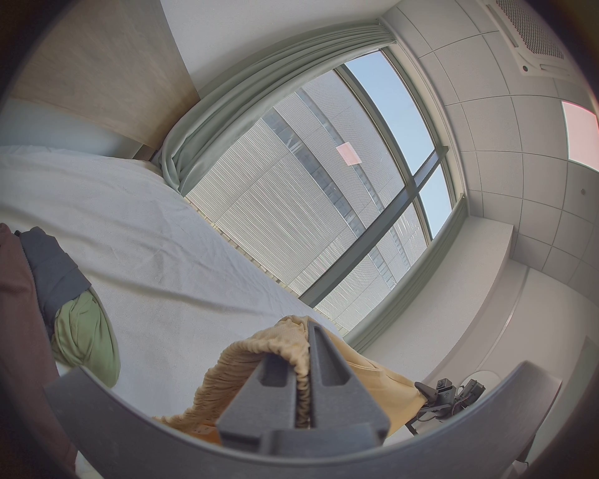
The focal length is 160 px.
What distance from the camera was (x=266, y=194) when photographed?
3.725 ft

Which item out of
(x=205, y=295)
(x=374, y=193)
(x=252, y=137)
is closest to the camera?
(x=205, y=295)

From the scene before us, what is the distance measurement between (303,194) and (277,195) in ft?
0.67

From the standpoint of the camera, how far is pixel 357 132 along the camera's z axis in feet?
4.00

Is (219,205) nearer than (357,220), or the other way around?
(219,205)

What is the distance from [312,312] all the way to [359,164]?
134.6 centimetres

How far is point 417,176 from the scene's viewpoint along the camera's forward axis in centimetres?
152.0

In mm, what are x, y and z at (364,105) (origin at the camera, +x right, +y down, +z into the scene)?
(604, -1222, 1141)

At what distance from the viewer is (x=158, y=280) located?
0.31 m

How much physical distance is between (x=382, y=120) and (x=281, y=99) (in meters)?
0.98

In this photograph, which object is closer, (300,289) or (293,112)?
(293,112)

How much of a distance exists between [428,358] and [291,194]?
2.17 m

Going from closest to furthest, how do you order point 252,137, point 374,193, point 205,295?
point 205,295 < point 252,137 < point 374,193

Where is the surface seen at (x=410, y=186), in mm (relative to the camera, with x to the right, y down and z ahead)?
(1239, -596, 1520)

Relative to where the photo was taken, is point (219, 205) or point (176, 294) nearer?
point (176, 294)

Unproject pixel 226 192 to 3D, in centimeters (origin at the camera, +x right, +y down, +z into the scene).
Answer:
(-49.9, -32.4, 103.7)

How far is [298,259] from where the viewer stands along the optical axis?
138.1 cm

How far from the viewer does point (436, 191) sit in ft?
5.48

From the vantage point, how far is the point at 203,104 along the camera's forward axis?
0.64 meters

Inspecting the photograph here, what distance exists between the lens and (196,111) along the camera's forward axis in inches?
25.25

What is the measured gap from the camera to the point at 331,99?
3.497 feet

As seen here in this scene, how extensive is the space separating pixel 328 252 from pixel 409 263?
117.6cm

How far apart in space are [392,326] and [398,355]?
1.201 feet
